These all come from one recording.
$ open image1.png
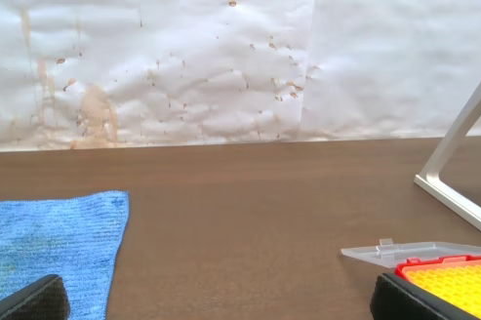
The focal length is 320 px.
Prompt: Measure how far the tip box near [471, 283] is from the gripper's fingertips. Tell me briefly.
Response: Approximately 29.0 centimetres.

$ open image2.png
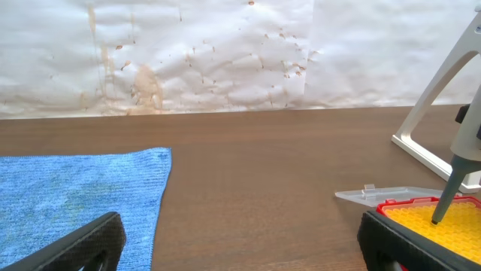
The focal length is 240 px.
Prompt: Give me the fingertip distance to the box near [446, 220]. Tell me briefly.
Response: 29.5 centimetres in a straight line.

